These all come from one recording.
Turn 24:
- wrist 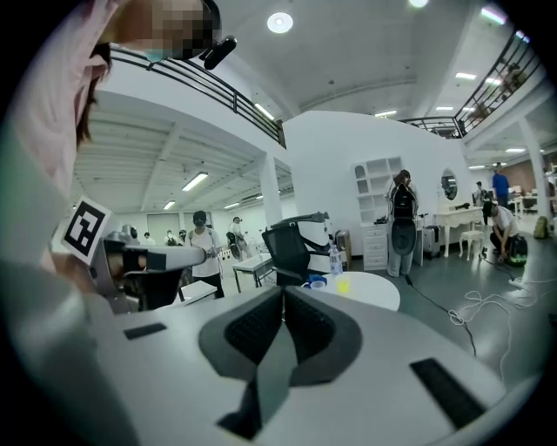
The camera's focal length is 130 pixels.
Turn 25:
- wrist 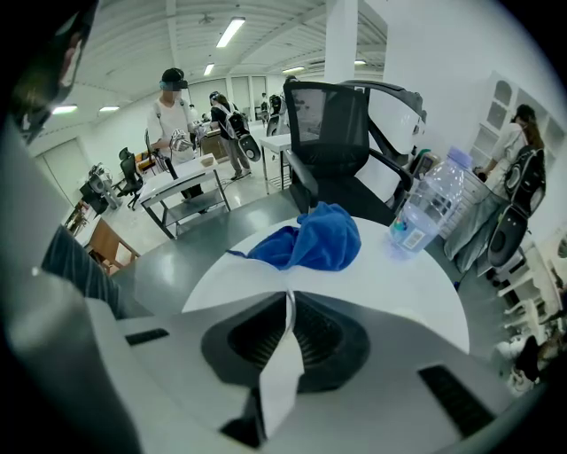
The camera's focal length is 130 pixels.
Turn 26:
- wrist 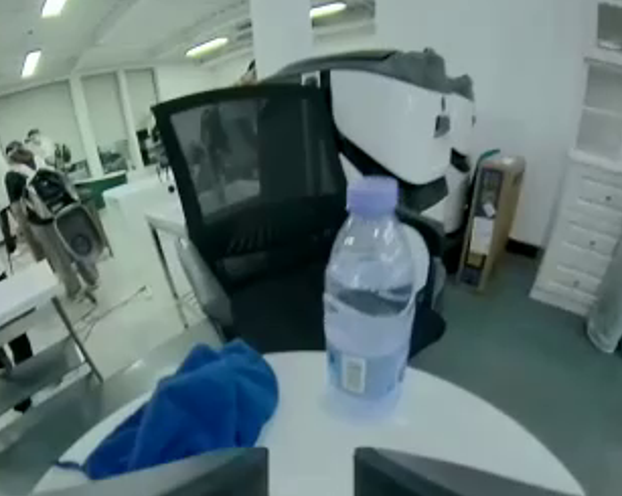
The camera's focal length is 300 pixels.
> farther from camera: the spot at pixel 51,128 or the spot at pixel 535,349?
The more distant is the spot at pixel 51,128.
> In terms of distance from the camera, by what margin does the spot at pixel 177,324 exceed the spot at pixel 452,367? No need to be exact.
That's about 0.7 m.
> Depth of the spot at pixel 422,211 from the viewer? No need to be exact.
Close to 1.0 m.
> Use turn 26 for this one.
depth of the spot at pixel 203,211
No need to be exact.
That's 0.7 m.
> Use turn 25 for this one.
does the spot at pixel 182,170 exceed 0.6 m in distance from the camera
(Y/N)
Y
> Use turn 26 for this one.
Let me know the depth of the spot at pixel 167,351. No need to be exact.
Somewhere near 1.3 m.
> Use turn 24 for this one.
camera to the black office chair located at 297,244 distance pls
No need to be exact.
1.4 m from the camera.
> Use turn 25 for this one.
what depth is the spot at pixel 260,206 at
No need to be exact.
1.3 m from the camera.
